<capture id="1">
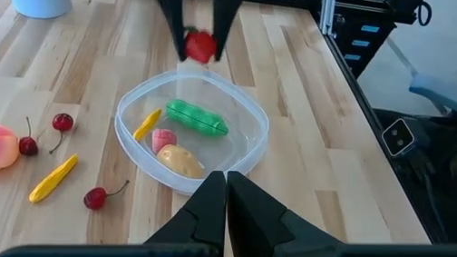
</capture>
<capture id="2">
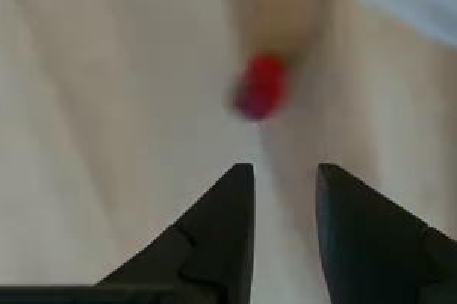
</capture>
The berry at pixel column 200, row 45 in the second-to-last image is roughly 28 millimeters across.
